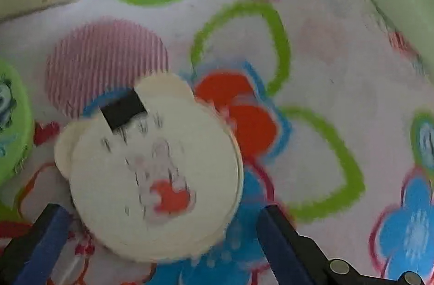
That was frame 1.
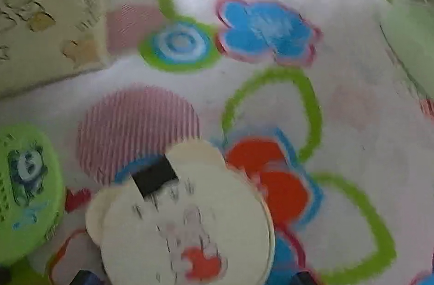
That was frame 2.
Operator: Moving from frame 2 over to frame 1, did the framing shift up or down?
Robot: down
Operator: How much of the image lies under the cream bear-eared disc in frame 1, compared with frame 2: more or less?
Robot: more
